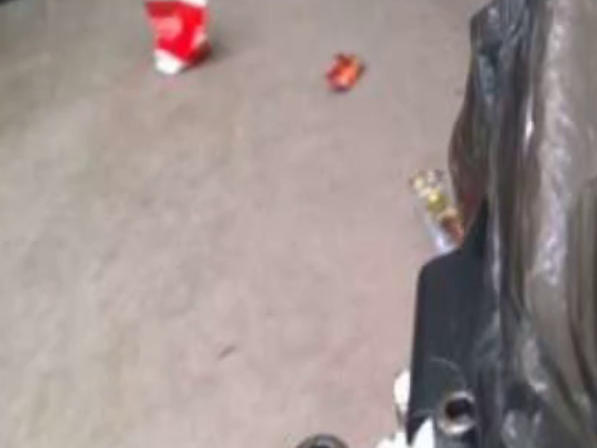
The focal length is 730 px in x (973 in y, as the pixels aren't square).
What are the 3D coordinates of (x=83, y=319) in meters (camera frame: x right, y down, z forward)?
(-0.246, 0.085, 0.945)

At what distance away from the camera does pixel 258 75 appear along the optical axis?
1.210 m

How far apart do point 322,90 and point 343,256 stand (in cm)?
30.6

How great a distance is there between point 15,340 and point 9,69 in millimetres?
576

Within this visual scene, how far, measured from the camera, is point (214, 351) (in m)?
0.852

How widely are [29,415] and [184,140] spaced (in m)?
0.391

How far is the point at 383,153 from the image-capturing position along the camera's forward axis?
100.6cm

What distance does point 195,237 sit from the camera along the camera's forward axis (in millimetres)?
993

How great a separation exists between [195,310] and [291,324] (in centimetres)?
12.4

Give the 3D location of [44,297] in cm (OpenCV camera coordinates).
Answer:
(-30.4, 6.8, 99.3)

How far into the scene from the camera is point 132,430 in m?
0.811

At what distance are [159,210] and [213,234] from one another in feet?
0.330

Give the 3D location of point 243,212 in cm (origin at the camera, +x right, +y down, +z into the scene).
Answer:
(-6.6, -1.2, 100.1)

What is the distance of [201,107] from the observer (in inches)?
46.81

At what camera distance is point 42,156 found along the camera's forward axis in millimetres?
1201

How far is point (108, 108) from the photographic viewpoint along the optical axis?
1.251m

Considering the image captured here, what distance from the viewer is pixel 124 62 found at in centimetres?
133.3
